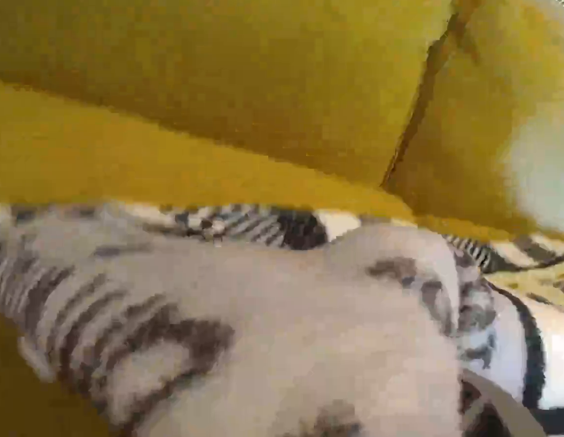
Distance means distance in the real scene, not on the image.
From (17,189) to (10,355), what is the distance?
0.435 ft

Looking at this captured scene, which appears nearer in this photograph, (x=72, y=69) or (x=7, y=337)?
(x=7, y=337)

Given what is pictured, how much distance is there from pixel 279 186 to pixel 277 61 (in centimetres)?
14.4

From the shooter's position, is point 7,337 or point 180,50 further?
point 180,50

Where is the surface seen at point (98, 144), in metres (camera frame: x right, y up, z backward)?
(-0.158, 0.063, -0.435)

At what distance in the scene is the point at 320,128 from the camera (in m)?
0.583

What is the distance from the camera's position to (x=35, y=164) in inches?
15.40

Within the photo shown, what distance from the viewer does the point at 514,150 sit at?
26.56 inches

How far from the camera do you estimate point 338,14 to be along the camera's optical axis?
533mm

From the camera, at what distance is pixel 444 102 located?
0.654 meters

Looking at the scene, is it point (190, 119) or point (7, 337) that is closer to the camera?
point (7, 337)

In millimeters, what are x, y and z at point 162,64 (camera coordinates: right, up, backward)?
(-123, 156, -506)

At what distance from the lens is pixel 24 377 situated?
283mm

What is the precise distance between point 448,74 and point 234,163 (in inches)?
13.76

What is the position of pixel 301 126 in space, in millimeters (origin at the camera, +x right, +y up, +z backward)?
(20, 108, -572)

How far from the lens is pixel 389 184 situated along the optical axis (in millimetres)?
713

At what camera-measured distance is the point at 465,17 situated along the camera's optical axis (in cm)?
61.6

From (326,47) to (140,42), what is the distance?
197mm

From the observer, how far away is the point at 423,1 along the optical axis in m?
0.565

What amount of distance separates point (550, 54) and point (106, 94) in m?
0.602

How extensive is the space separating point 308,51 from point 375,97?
0.110 meters
